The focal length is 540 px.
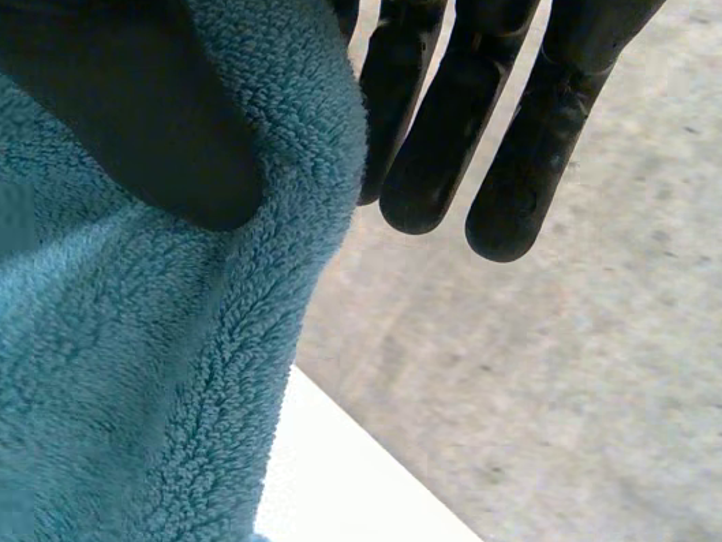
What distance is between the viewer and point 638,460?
59.6 cm

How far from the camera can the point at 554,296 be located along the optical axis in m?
0.64

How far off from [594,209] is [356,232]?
0.996 ft

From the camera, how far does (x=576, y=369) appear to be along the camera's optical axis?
2.053 feet

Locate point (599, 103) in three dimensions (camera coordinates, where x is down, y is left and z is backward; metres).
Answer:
(-0.196, -0.278, -0.629)

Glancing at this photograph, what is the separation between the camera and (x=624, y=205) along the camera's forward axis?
0.61m

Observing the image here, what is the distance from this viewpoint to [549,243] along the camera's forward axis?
25.45 inches

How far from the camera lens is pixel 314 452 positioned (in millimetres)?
623

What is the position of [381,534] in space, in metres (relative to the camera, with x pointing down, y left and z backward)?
(0.271, -0.021, -0.566)

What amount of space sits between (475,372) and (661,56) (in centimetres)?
41.9

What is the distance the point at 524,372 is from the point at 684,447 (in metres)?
0.17

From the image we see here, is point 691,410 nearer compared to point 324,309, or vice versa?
point 691,410

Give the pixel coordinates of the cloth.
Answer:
[68, 373]

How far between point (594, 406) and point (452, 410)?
0.16m

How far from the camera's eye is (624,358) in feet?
1.99

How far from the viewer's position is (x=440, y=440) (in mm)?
687
